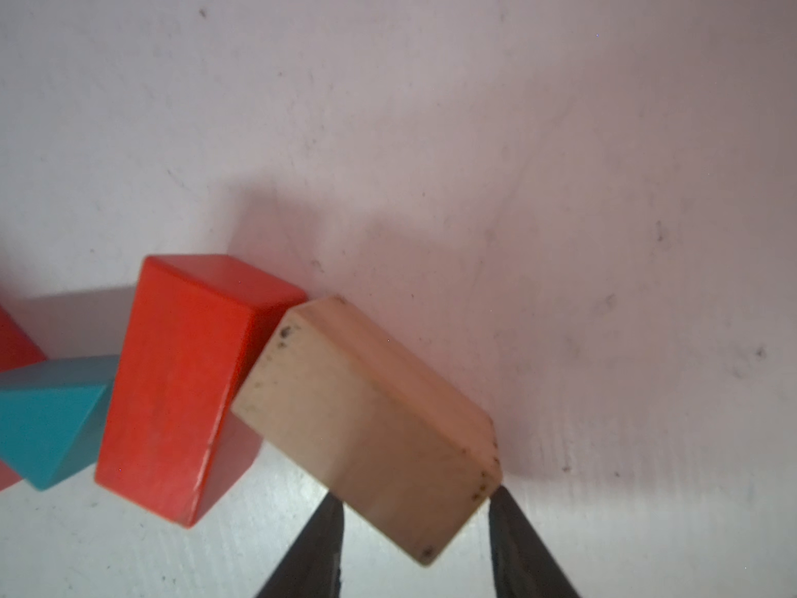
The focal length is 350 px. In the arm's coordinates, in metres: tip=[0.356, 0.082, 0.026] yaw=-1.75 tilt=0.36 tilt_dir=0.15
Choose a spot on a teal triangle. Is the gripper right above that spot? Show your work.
Teal triangle: pixel (32, 419)
Where the gripper would land: (424, 507)
Error right in the image ~ -0.101 m
Error up in the image ~ 0.023 m
Image right, in the arm's axes = (cos(yaw), sin(yaw)) = (cos(-1.75), sin(-1.75)) = (-0.178, -0.984)
Image up, in the arm's axes = (-sin(yaw), cos(yaw)) = (0.984, -0.178)
Move = error right * image right + error up * image up = -0.101 * (-0.178, -0.984) + 0.023 * (0.984, -0.178) = (0.041, 0.095) m
Target = tip + move = (0.356, 0.082) + (0.041, 0.095) = (0.397, 0.177) m
Distance to move = sqrt(0.041**2 + 0.095**2) = 0.103 m
Lined up (within 0.02 m)? 0.103 >= 0.02, so no
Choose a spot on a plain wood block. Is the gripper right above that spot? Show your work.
Plain wood block: pixel (369, 423)
Where the gripper would land: (424, 507)
Error right in the image ~ -0.010 m
Error up in the image ~ 0.029 m
Image right, in the arm's axes = (cos(yaw), sin(yaw)) = (cos(-1.75), sin(-1.75)) = (-0.178, -0.984)
Image up, in the arm's axes = (-sin(yaw), cos(yaw)) = (0.984, -0.178)
Move = error right * image right + error up * image up = -0.010 * (-0.178, -0.984) + 0.029 * (0.984, -0.178) = (0.030, 0.005) m
Target = tip + move = (0.356, 0.082) + (0.030, 0.005) = (0.386, 0.087) m
Distance to move = sqrt(0.030**2 + 0.005**2) = 0.030 m
Lined up (within 0.02 m)? 0.030 >= 0.02, so no
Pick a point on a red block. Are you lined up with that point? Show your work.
Red block: pixel (183, 376)
Where the gripper would land: (424, 507)
Error right in the image ~ -0.055 m
Error up in the image ~ 0.037 m
Image right, in the arm's axes = (cos(yaw), sin(yaw)) = (cos(-1.75), sin(-1.75)) = (-0.178, -0.984)
Image up, in the arm's axes = (-sin(yaw), cos(yaw)) = (0.984, -0.178)
Move = error right * image right + error up * image up = -0.055 * (-0.178, -0.984) + 0.037 * (0.984, -0.178) = (0.046, 0.048) m
Target = tip + move = (0.356, 0.082) + (0.046, 0.048) = (0.402, 0.130) m
Distance to move = sqrt(0.046**2 + 0.048**2) = 0.066 m
Lined up (within 0.02 m)? 0.066 >= 0.02, so no
